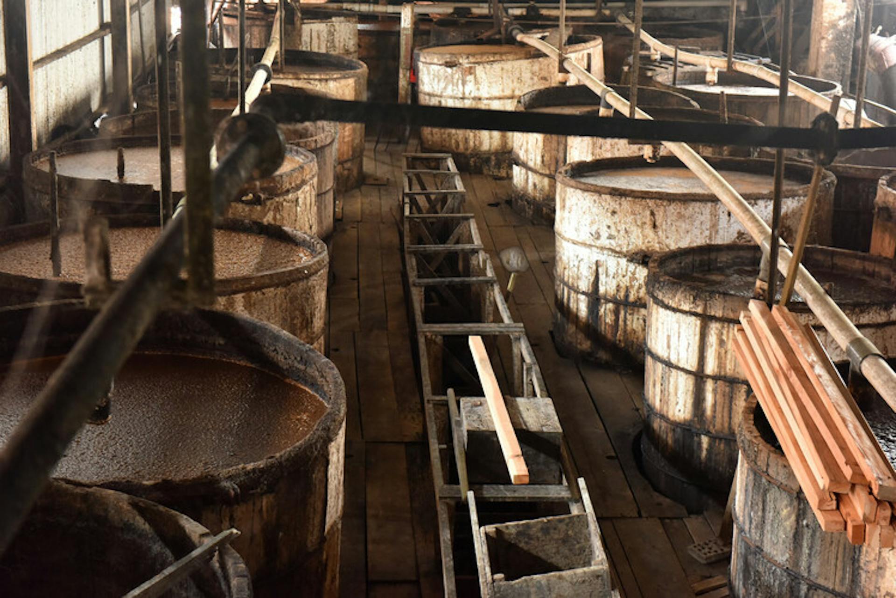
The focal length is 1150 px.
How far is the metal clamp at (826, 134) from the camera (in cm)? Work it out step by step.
Edges: (823, 112), (828, 165)
True size: about 11.9 cm
Apparent size = sqrt((828 - 823)^2 + (165 - 112)^2) = 53 px
Depth = focal length * true size / apparent size = 1150 * 11.9 / 53 = 258.2 cm
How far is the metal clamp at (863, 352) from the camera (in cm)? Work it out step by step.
Edges: (850, 363), (877, 347)
True size: about 10.8 cm
Apparent size = sqrt((877 - 850)^2 + (363 - 347)^2) = 31 px
Depth = focal length * true size / apparent size = 1150 * 10.8 / 31 = 400.6 cm
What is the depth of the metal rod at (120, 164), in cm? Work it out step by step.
Edges: (120, 147), (120, 181)
True size: about 17.8 cm
Apparent size = 181 - 147 = 34 px
Depth = focal length * true size / apparent size = 1150 * 17.8 / 34 = 602.1 cm
